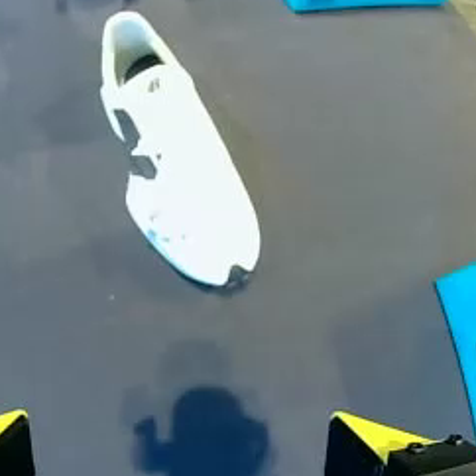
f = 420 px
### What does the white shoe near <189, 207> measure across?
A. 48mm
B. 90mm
B. 90mm

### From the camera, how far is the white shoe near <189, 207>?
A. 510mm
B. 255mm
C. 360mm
C. 360mm

